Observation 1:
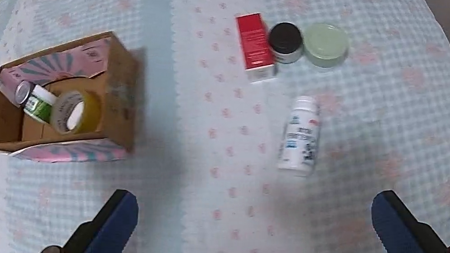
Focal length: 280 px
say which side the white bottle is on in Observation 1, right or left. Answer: right
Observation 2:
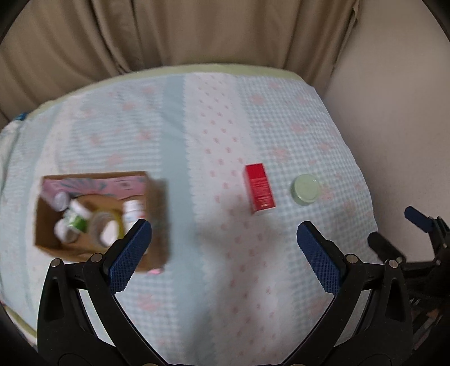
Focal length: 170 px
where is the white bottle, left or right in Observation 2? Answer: left
